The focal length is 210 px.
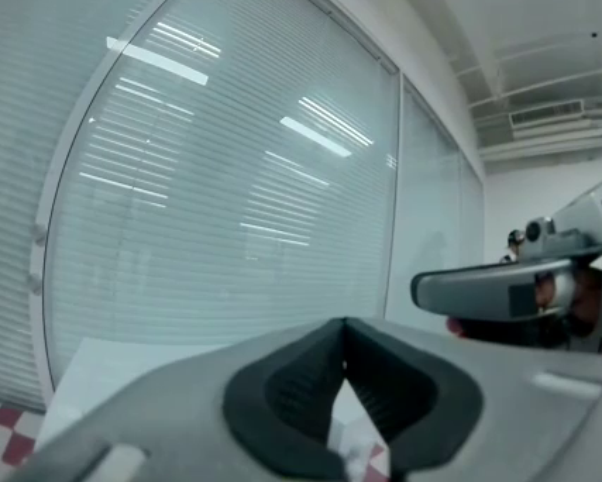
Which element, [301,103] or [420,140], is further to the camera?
[420,140]

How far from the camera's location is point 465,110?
6.019 ft

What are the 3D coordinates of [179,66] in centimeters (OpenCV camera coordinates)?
(-33.5, -44.0, 42.1)

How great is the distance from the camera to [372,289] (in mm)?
894

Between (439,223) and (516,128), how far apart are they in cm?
232.2

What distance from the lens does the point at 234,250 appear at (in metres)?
0.561

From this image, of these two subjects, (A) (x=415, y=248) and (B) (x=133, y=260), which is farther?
(A) (x=415, y=248)

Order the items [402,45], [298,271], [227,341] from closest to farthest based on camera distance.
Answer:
[227,341]
[298,271]
[402,45]

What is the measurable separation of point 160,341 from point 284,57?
3.018 feet

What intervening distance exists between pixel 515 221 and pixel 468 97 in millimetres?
1875

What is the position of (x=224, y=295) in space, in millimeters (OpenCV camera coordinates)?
(-200, 143, 551)

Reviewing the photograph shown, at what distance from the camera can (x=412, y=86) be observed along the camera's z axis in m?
1.091

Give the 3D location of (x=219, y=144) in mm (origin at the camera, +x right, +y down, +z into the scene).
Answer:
(-219, -246, 512)

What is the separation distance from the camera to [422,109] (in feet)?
3.865

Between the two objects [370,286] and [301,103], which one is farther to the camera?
[370,286]

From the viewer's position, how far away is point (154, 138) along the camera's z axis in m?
0.425

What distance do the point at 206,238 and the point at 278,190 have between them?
24.3cm

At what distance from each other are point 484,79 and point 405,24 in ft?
5.019

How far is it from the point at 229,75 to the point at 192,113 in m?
0.166

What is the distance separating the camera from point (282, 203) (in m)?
0.630

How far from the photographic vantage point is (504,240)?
2.205 m

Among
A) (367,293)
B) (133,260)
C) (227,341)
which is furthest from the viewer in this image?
(367,293)

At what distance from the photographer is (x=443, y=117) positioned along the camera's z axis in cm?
138.1
